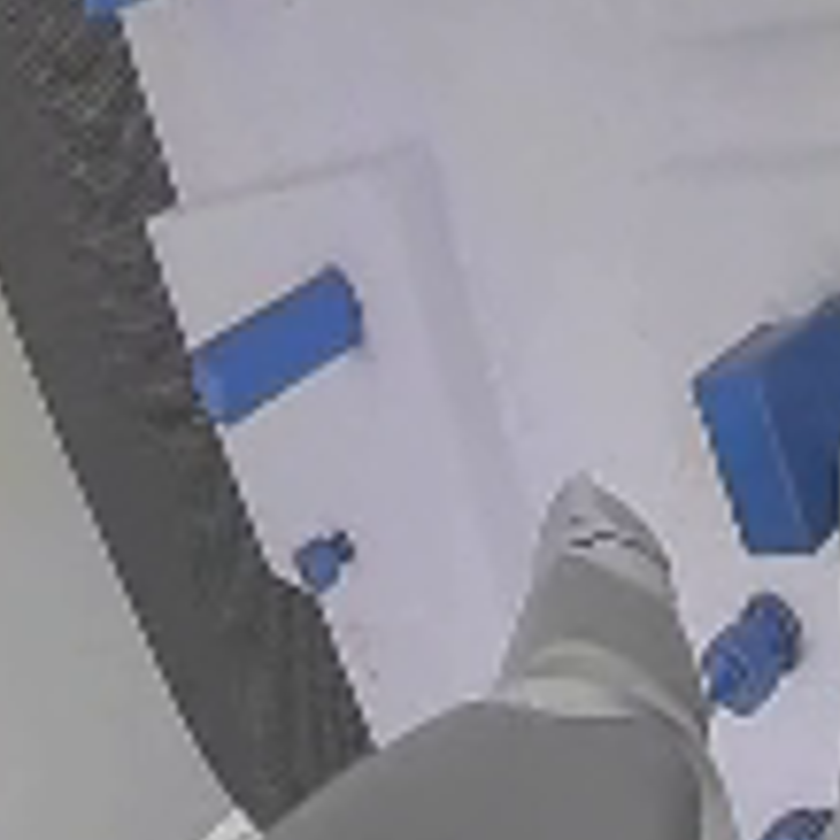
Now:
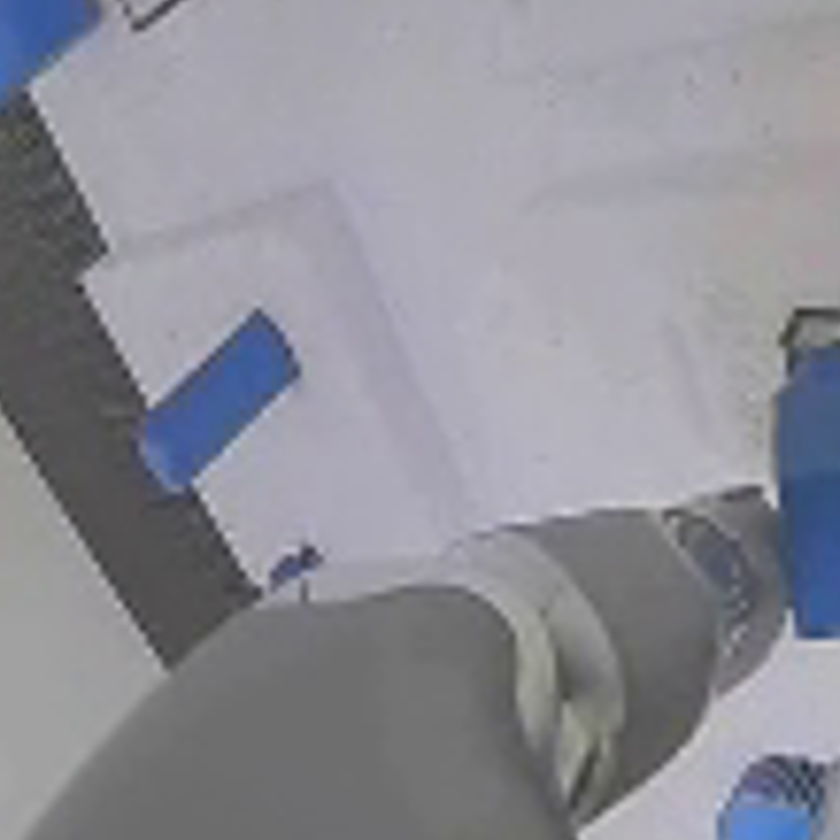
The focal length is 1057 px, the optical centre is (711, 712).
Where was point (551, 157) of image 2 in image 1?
[674, 128]
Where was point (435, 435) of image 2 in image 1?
[497, 422]
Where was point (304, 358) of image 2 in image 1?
[372, 321]
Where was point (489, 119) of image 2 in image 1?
[614, 83]
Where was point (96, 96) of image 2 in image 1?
[195, 30]
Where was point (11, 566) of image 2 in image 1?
[13, 549]
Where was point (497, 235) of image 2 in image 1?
[601, 207]
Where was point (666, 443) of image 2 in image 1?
hidden
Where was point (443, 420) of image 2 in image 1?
[508, 407]
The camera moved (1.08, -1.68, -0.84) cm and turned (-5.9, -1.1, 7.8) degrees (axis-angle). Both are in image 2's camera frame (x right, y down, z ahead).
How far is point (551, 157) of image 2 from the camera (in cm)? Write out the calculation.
In image 1: (674, 128)
Lens distortion: too large to triangulate
Depth by eye ≈ 14.8 cm
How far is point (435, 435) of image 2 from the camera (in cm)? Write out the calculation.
In image 1: (497, 422)
Lens distortion: too large to triangulate
Depth by eye ≈ 22.0 cm
